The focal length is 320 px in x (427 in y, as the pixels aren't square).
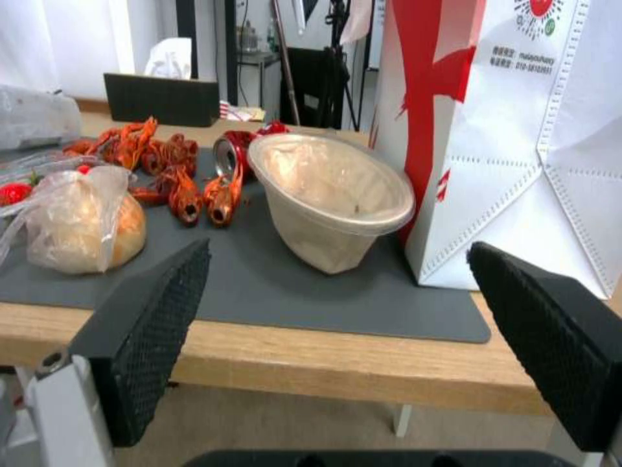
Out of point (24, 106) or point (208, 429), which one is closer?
point (24, 106)

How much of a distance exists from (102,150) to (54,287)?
256 mm

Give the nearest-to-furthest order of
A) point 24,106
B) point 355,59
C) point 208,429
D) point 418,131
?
point 418,131, point 24,106, point 208,429, point 355,59

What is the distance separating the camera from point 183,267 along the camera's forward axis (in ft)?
0.319

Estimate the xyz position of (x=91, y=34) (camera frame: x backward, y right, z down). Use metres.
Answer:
(-0.725, -0.525, -0.353)

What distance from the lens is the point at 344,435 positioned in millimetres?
1069

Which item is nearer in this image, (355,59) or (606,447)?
(606,447)

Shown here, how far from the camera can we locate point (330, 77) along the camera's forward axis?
2.116 m

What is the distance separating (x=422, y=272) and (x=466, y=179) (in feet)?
0.246

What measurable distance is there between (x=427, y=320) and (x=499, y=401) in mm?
67

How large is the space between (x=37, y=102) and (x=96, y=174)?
0.361 m

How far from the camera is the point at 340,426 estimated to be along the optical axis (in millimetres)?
1091

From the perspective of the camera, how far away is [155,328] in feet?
0.268

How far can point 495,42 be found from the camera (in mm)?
219

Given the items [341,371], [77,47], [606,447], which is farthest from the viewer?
[77,47]

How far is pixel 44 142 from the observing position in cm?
51.7

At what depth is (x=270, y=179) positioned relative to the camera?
286 mm

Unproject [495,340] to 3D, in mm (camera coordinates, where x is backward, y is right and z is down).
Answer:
(-257, 148, 65)

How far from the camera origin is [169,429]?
3.362 ft

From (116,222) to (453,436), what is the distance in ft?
3.764

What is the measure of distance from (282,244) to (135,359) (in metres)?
0.277

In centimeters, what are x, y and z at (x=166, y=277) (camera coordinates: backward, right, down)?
(-9.0, -4.2, 0.9)

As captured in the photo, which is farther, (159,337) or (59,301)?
(59,301)
